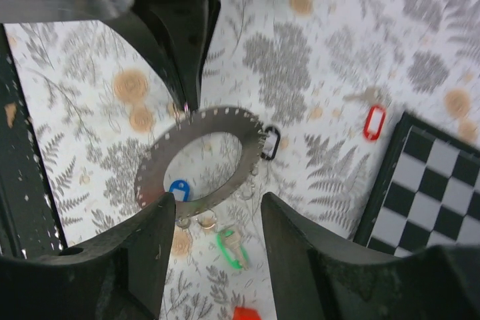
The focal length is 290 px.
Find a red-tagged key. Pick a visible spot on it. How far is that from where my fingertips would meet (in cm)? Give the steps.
Where the fingertips would meet: pixel (217, 198), depth ≈ 14.9 cm
Red-tagged key: pixel (376, 116), depth ≈ 36.8 cm
Ahead = object depth - fingertip depth = 36.8 - 14.9 = 21.9 cm
Right of the fingertips ≈ 20.2 cm
Down from the fingertips ≈ -7.9 cm
Distance = √(ahead² + right² + down²) = √(21.9² + 20.2² + (-7.9)²) = 30.8 cm
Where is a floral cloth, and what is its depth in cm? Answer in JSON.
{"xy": [302, 51], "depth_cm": 36.2}
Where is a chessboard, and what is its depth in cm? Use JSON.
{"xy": [431, 207], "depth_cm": 34.8}
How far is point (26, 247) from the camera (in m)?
0.305
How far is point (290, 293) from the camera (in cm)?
8.9
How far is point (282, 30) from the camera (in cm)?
36.1
